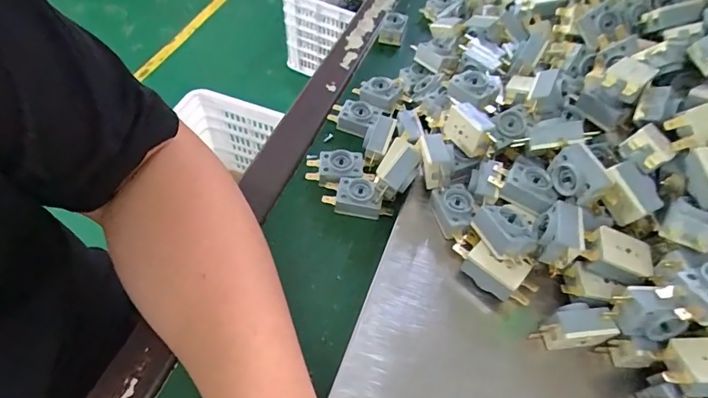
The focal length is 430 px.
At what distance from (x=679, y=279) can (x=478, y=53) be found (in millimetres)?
261

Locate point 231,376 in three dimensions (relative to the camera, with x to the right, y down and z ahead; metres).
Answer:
(-0.061, 0.088, 0.211)

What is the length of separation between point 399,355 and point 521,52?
0.992ft

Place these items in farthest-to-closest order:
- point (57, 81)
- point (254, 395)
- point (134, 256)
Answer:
point (134, 256) → point (57, 81) → point (254, 395)

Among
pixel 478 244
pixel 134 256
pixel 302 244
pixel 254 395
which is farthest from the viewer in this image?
pixel 302 244

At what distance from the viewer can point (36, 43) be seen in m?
0.223

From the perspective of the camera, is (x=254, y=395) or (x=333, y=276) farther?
(x=333, y=276)

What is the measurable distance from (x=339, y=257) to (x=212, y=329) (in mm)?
127

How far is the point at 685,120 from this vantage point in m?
0.286

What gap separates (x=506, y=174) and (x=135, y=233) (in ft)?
0.873

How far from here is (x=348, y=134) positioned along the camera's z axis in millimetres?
410

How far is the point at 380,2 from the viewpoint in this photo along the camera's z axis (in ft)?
1.863

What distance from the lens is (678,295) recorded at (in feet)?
0.818

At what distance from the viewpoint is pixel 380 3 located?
566mm

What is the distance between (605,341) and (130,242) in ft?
1.016

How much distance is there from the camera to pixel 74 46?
25.1 centimetres

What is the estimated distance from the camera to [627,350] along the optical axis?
26.8cm

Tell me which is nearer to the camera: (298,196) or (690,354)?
(690,354)

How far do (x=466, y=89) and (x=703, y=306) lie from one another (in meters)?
0.219

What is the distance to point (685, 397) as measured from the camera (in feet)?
0.787

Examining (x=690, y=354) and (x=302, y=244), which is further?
(x=302, y=244)

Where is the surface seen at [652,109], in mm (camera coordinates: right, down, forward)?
(211, -63, 301)

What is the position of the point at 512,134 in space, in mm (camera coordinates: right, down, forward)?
(128, -52, 343)
